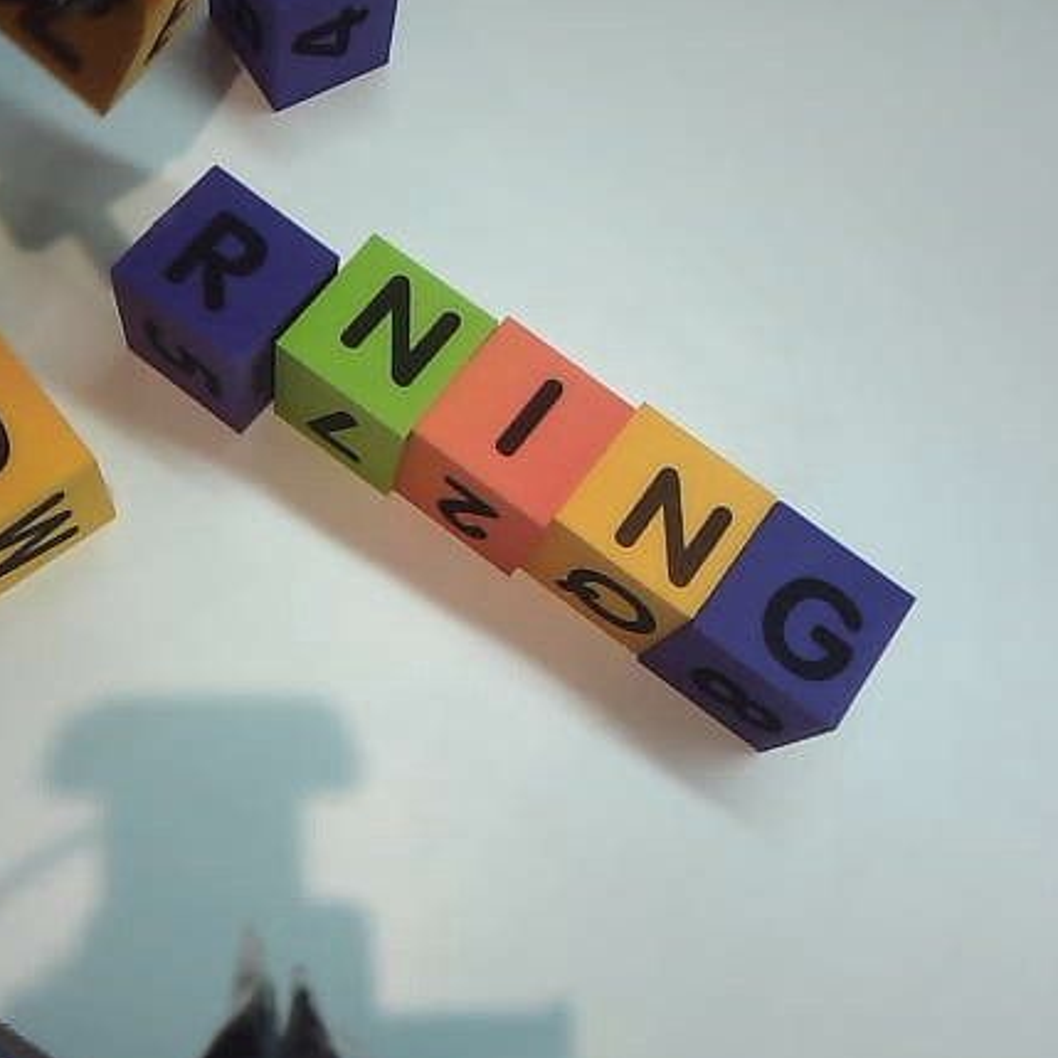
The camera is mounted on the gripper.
Trimming one side off the image so that the blue block @ (302, 40) is cut out, which side goes, the right or left?
[A] right
[B] left
B
A crop window is centered on the green block @ (388, 334). To re-center it on the purple block @ (225, 272), which way should it slide, left or right?
[A] left
[B] right
A
Scanning the photo bottom row first and moving up, which gets encountered later, the blue block @ (302, 40) or the purple block @ (225, 272)?
[A] the blue block
[B] the purple block
A
Would shifting the purple block @ (225, 272) a little to the left in the picture bring it closer to the green block @ (388, 334) there?
[A] yes
[B] no
B
